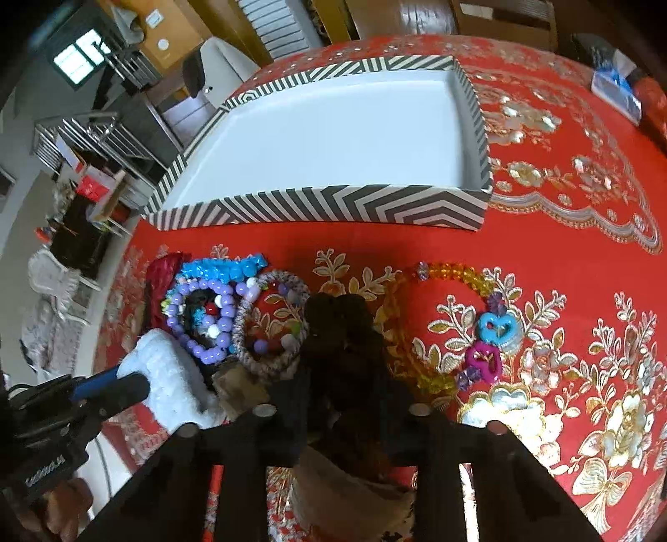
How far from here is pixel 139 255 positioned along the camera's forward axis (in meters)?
0.257

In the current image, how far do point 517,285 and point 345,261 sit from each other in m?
0.103

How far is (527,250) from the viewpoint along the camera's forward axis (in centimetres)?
12.0

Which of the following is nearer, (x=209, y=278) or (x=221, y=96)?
(x=209, y=278)

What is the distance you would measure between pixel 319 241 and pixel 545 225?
6.00 inches

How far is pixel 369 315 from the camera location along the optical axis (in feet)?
0.383

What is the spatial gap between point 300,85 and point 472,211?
0.947 ft

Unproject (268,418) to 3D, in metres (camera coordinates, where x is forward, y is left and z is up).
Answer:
(0.075, 0.022, -0.040)

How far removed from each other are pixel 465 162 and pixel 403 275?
0.328 ft

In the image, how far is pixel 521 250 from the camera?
4.77 inches

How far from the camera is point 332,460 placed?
0.301 ft

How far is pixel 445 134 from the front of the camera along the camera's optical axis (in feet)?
0.542

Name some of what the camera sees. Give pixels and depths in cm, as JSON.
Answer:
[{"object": "dark brown scrunchie", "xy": [342, 325], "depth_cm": 11.2}]

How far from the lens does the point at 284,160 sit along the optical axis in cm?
21.0

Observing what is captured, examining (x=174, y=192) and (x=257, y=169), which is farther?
(x=174, y=192)

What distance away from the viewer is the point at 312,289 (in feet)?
0.508

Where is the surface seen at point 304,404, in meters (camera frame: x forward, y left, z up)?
(0.084, 0.011, -0.038)

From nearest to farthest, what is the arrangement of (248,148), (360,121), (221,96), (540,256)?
1. (540,256)
2. (360,121)
3. (248,148)
4. (221,96)
